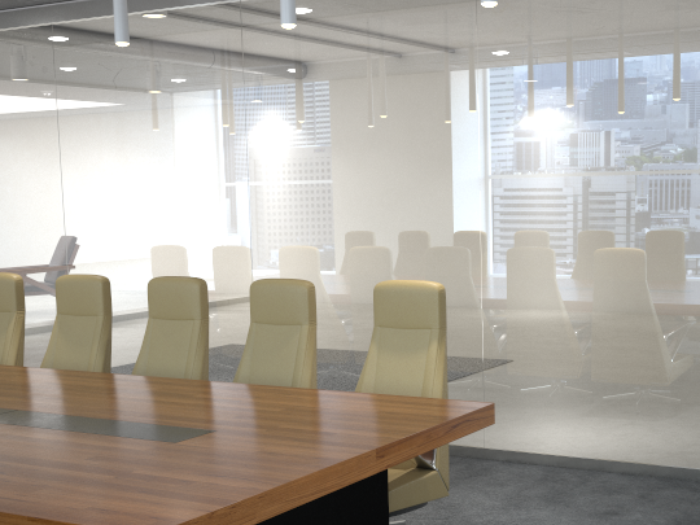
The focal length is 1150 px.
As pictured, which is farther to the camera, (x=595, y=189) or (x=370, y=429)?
(x=595, y=189)

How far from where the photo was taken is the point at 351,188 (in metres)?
8.47

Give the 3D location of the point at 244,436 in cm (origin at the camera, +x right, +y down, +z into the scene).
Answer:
(-44, 72, 480)

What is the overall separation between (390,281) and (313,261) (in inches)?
95.1

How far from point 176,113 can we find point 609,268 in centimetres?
381

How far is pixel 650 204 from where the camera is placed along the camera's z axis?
7223mm

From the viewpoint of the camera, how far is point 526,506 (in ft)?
22.2

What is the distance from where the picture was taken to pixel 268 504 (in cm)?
390

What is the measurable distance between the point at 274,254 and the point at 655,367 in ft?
10.2

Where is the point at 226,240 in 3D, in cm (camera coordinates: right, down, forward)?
(-96, -17, 915)

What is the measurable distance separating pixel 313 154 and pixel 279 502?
496 centimetres

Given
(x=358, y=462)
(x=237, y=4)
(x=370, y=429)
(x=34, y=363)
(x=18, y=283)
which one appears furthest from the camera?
(x=34, y=363)

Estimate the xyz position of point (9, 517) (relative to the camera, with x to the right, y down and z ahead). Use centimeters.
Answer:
(-109, 82, 375)

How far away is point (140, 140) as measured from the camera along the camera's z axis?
9.57 metres

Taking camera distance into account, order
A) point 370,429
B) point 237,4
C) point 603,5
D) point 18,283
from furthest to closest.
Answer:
1. point 237,4
2. point 18,283
3. point 603,5
4. point 370,429

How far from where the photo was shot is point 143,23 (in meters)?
9.46

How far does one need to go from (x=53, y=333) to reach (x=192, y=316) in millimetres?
1154

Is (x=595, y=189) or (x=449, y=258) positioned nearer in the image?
(x=595, y=189)

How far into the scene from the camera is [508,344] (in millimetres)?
7842

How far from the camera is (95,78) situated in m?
9.79

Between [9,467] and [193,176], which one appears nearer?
[9,467]

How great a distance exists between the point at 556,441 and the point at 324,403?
8.99 ft

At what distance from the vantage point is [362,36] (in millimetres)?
8331
